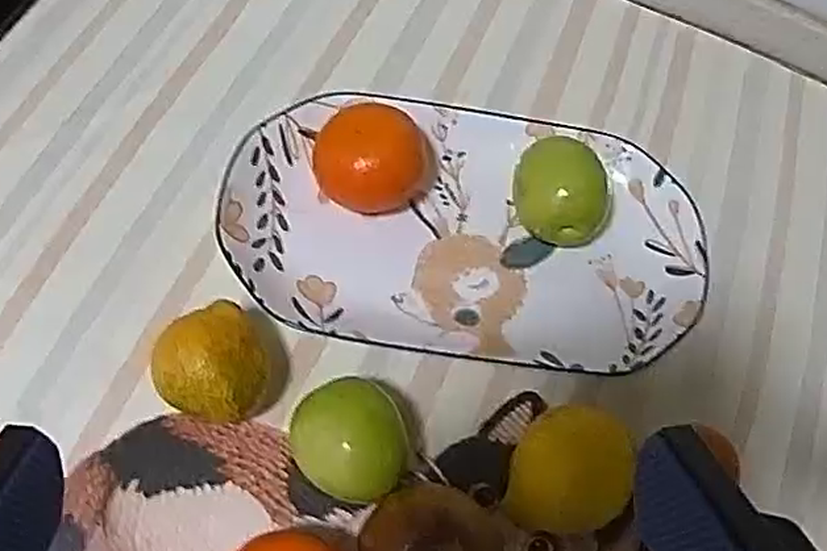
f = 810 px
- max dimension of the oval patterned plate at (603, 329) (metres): 0.284
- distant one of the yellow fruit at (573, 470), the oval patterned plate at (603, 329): oval patterned plate
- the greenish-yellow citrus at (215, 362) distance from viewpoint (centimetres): 36.9
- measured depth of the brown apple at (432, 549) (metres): 0.323
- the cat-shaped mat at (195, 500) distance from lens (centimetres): 38.5
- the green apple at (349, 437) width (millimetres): 60
